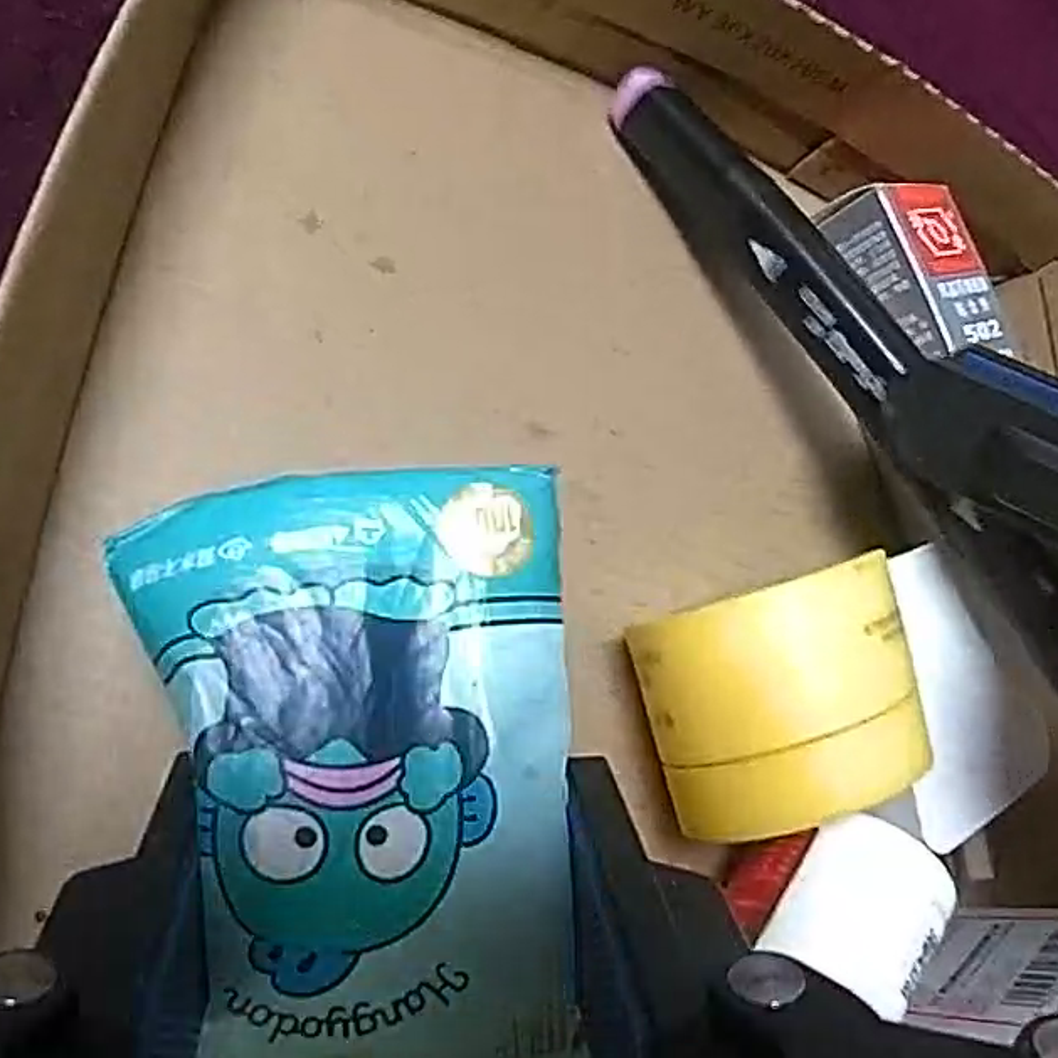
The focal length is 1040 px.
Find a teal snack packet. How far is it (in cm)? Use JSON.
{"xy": [362, 789], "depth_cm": 10.0}
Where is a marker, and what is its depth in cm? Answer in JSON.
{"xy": [757, 234], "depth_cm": 16.8}
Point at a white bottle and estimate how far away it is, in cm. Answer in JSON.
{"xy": [858, 915], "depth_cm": 12.4}
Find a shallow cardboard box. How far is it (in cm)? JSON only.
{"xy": [68, 251], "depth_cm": 11.9}
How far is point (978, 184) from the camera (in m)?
0.192
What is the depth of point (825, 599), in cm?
12.6
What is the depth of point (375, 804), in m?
0.100
